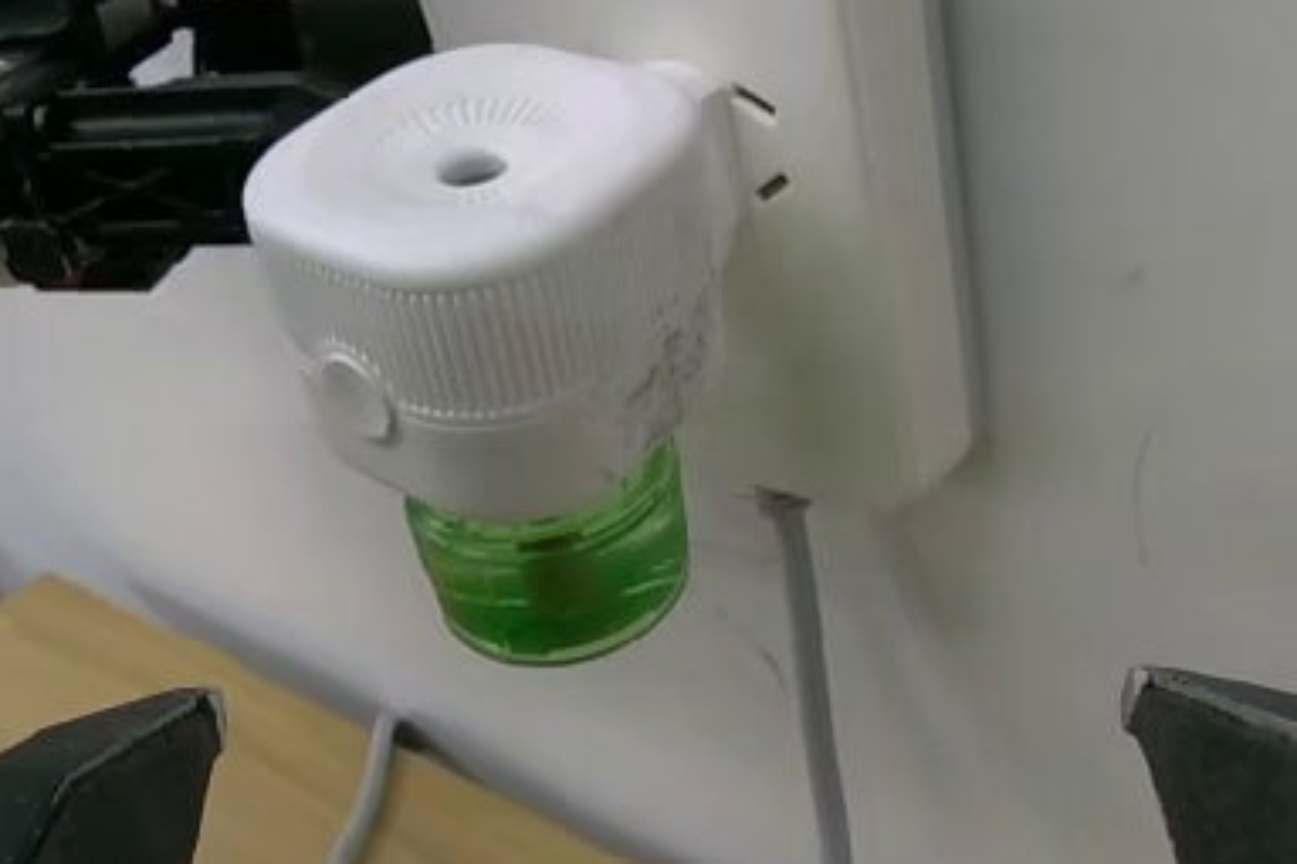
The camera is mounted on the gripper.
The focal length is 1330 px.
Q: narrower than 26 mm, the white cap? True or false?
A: False
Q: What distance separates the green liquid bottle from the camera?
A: 185 mm
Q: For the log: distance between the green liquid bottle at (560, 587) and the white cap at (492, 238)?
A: 56 mm
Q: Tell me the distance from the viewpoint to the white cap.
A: 145 mm
